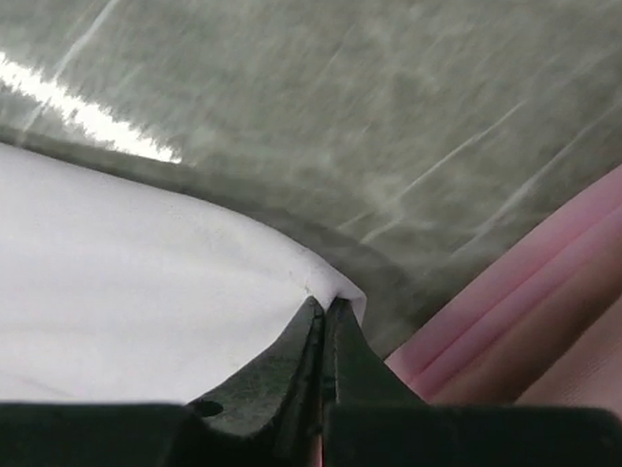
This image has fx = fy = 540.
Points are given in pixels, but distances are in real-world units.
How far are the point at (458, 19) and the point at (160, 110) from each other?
~85 millimetres
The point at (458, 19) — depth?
The depth is 136 millimetres.
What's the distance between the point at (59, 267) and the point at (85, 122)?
It's about 46 millimetres.
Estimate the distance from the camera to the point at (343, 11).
Maybe 140 millimetres.
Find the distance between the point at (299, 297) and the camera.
Roughly 160 millimetres.
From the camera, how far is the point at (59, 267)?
173 millimetres.
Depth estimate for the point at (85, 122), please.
Its depth is about 162 millimetres.
